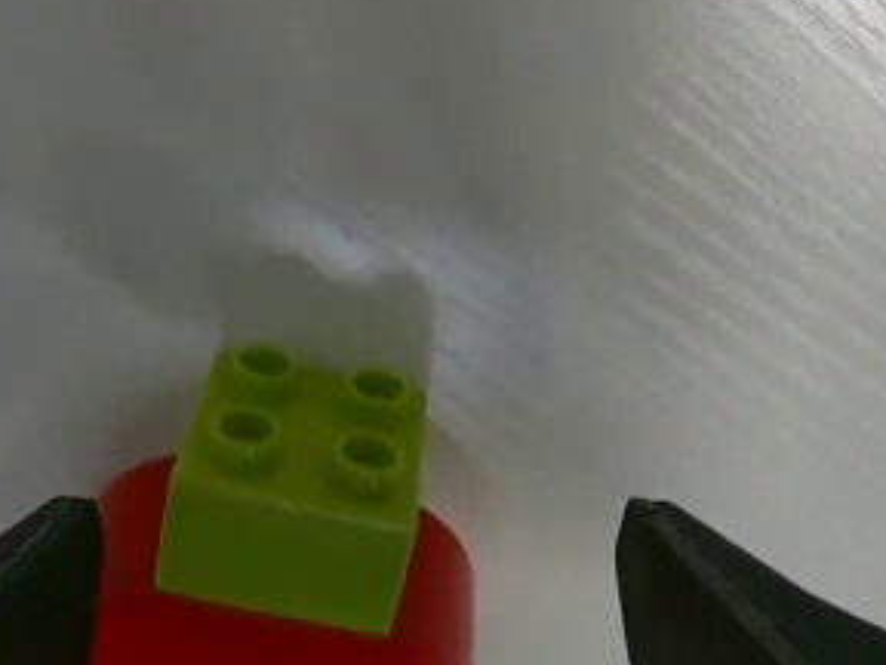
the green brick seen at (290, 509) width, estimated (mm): 31
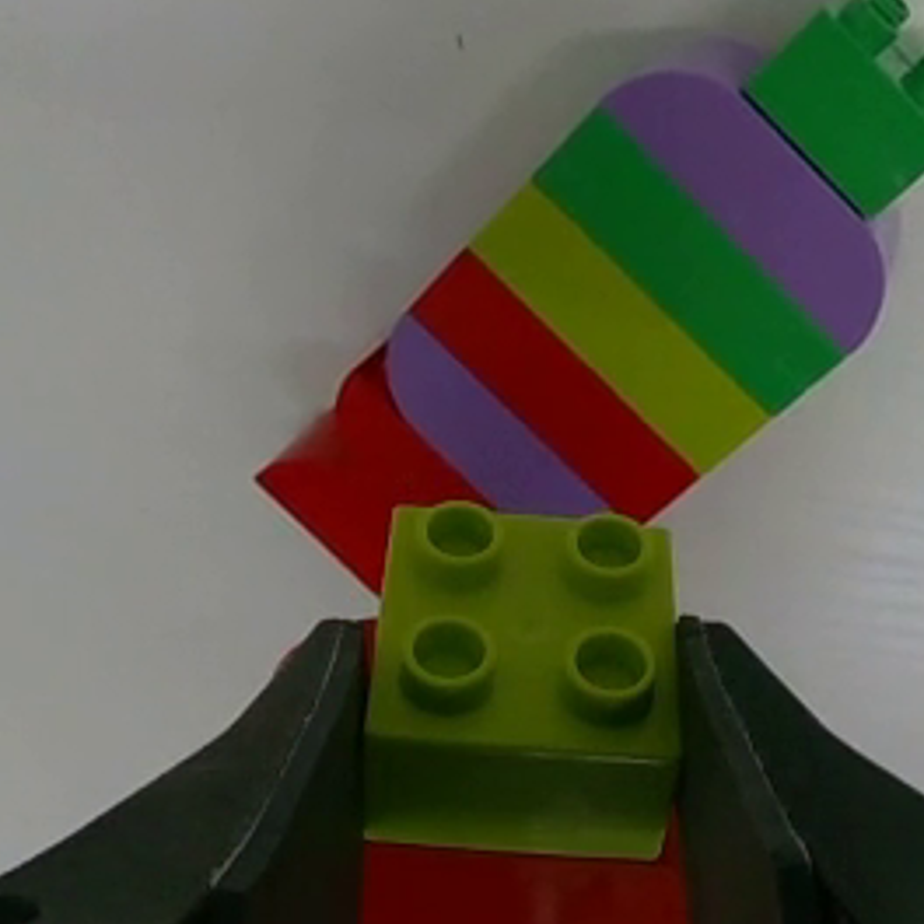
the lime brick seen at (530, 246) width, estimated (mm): 17
